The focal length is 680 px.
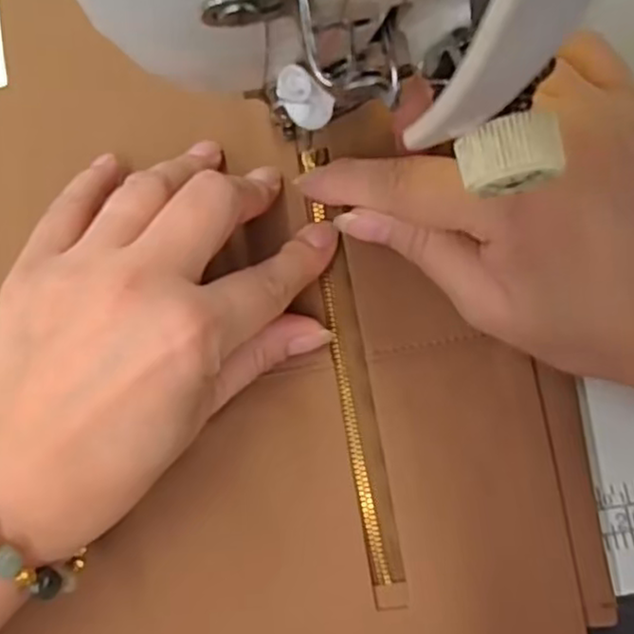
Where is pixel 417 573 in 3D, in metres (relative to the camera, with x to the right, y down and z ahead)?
(0.036, 0.094, 0.250)

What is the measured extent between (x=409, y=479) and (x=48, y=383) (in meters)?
0.134

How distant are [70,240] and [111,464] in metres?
0.076

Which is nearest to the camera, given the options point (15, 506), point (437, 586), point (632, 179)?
point (15, 506)

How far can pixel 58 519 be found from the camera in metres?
0.197

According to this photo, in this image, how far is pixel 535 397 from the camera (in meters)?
0.262

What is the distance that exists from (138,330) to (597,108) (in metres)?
0.156

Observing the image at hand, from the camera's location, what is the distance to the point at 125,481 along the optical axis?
203mm

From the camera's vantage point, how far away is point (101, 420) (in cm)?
19.6

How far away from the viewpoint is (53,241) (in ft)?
0.715

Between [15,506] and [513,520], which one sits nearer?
[15,506]

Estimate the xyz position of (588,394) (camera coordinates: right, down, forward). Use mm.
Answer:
(101, 30, 267)

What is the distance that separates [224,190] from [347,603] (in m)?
0.155

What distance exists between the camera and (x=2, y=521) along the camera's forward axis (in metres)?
0.193

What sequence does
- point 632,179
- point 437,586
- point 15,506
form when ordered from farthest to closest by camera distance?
point 437,586
point 632,179
point 15,506

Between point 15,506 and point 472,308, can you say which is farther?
point 472,308

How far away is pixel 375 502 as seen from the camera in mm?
255

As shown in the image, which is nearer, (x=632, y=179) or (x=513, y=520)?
(x=632, y=179)

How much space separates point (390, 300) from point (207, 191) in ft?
0.278

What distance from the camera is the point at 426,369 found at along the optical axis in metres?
0.260

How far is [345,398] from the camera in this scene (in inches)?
10.24

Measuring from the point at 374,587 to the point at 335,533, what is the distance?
24mm

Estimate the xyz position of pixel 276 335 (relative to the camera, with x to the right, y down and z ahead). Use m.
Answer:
(-0.016, 0.007, 0.248)
